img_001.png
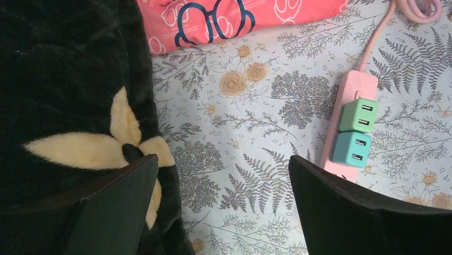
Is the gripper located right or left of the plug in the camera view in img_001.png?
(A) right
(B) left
(B)

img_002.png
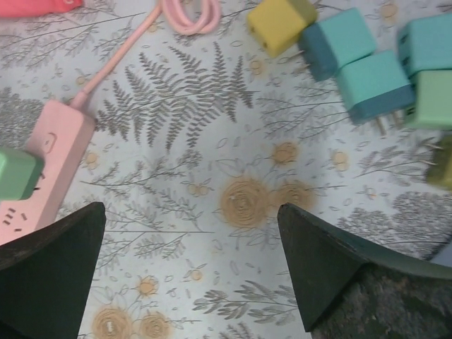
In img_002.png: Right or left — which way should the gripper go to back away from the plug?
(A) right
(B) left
(A)

